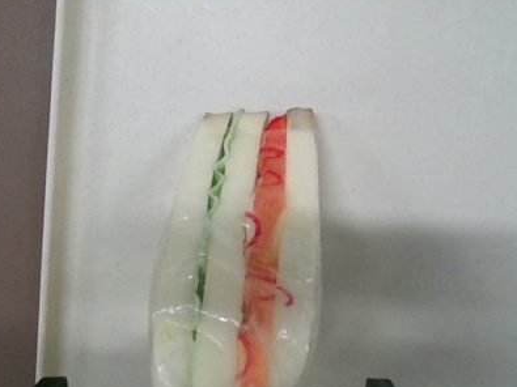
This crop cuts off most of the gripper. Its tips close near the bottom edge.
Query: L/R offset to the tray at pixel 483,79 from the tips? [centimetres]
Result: right 10.4 centimetres
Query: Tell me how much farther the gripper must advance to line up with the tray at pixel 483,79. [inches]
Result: 2.3 inches
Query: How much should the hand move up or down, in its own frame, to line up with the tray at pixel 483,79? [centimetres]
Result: up 10.3 centimetres
